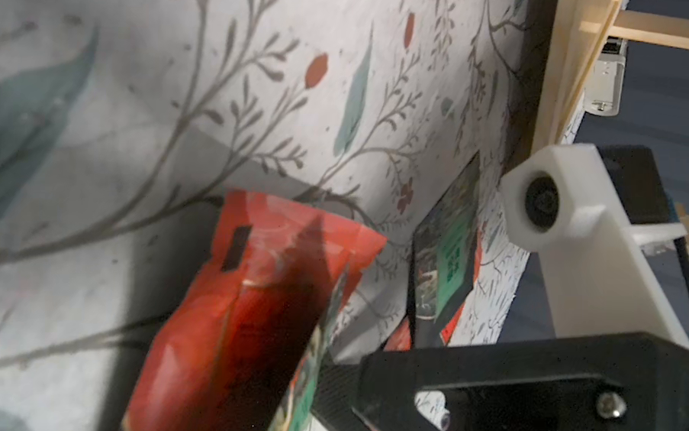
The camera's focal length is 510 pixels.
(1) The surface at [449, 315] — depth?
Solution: Approx. 30.5 centimetres
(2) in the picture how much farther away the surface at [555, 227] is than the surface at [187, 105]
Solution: Approx. 11.6 centimetres
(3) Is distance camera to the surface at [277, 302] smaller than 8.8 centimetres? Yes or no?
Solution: No
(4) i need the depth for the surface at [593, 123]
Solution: Approx. 77.3 centimetres
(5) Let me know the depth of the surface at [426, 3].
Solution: Approx. 16.3 centimetres
